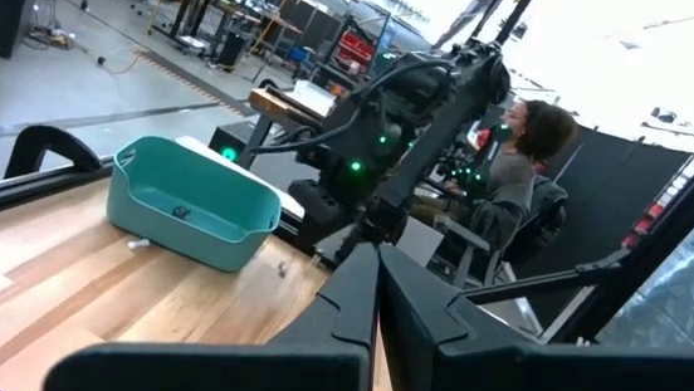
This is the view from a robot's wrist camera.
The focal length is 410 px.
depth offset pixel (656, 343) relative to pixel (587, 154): -1.55 metres
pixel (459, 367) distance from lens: 0.05 metres
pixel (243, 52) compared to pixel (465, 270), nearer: pixel (465, 270)
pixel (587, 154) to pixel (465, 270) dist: 2.44 metres
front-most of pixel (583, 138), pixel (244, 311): pixel (244, 311)
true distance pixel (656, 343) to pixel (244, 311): 2.55 metres
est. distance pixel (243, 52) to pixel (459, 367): 5.73 metres
